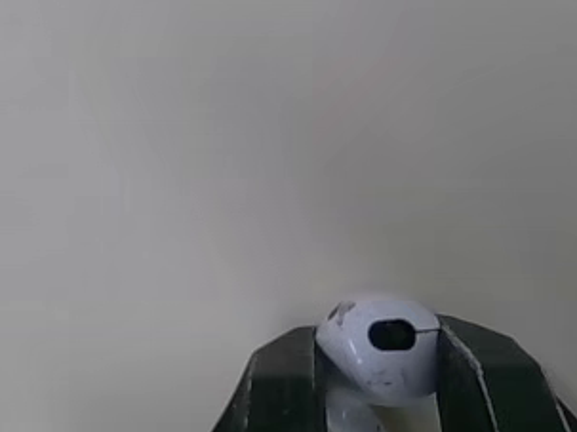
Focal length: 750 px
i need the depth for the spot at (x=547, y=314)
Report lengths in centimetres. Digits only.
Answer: 9.7
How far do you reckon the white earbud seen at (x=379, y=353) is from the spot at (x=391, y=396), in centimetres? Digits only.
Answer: 0.6
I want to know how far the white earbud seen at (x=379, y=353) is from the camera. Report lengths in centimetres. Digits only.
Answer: 9.1
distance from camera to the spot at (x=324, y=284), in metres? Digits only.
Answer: 0.101
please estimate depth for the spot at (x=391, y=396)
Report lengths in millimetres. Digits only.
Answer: 92
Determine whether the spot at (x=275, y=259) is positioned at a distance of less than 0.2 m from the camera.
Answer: Yes.
